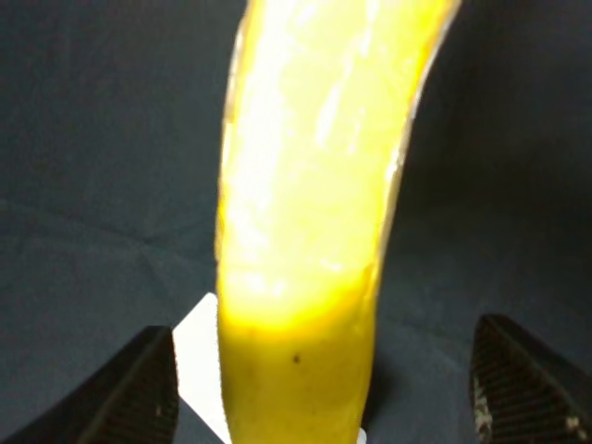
How far does the spot at pixel <401, 420> sit from the banana located at <305, 232>, in millimeters? Answer in a sentence. -> Measured point to point, the banana located at <305, 232> and the spot at pixel <401, 420> are 244 millimeters apart.
Are the camera and the banana located at <305, 232> separated by more than 200 millimeters? -> no
How far off is the spot at pixel <496, 30> from whoever took this picture, in millimeters? Tell me briefly. -> The spot at pixel <496, 30> sits 351 millimeters from the camera.
Tell me how far into the scene the spot at pixel <326, 49> sits, measured from the camera. I need it in millimeters. Answer in a sentence. -> The distance from the camera to the spot at pixel <326, 49> is 85 millimeters.
In this photo, does the spot at pixel <285, 425> lie less than 50 millimeters from the point the shot was taken from? -> no
Compute the depth of the spot at pixel <55, 255> in camera coordinates. I need it in millimeters. Use a full sentence. -> The distance from the camera to the spot at pixel <55, 255> comes out to 322 millimeters.
